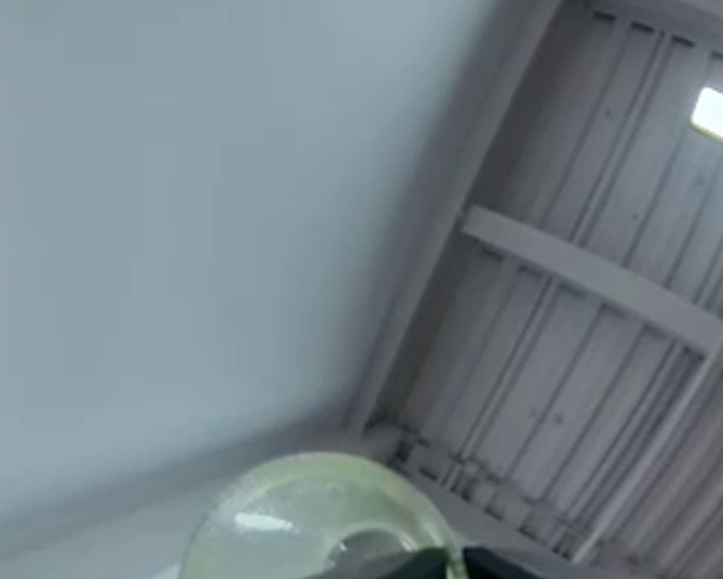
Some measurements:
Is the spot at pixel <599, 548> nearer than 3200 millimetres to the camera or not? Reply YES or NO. YES.
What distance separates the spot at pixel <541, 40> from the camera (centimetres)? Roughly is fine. 155
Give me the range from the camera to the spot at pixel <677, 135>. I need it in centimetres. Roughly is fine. 148
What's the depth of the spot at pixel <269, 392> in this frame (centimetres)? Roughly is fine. 135
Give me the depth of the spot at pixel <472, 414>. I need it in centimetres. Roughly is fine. 191
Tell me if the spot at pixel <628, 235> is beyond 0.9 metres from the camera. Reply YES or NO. YES.
